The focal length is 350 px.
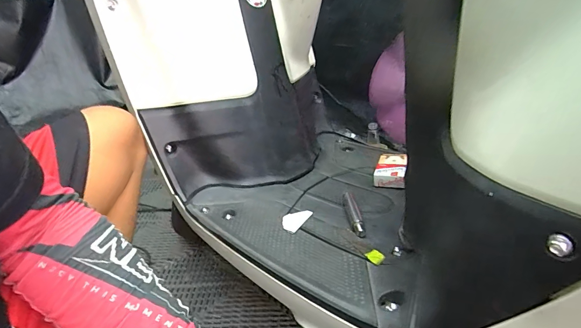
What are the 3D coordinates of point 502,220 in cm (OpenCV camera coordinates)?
(14.1, 3.7, 23.5)

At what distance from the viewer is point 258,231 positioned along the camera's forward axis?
0.548 m

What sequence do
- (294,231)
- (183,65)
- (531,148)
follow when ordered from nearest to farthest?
(531,148)
(294,231)
(183,65)

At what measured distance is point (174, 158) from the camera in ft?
2.042

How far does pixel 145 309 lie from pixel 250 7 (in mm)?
506

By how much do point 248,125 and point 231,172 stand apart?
0.093 metres

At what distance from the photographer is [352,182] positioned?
0.678 meters

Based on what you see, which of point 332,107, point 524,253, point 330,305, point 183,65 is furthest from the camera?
point 332,107

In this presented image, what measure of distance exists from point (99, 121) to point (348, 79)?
4.089 ft

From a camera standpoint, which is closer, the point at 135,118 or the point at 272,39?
the point at 135,118

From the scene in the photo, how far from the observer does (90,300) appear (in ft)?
0.966

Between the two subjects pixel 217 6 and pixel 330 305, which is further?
pixel 217 6

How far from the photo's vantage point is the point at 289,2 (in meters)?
0.652

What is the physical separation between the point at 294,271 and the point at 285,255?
37mm

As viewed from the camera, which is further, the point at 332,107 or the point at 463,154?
the point at 332,107

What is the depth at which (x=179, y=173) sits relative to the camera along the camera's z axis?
63.1cm

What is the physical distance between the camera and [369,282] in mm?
415

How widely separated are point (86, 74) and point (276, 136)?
184.6cm

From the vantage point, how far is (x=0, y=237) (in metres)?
0.279

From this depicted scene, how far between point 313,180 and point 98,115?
15.36 inches

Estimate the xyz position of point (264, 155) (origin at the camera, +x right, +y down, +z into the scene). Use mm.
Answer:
(-49, -17, 670)

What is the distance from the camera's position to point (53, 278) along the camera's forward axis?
29.9 centimetres

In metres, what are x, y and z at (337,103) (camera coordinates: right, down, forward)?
(0.231, -0.294, 1.723)
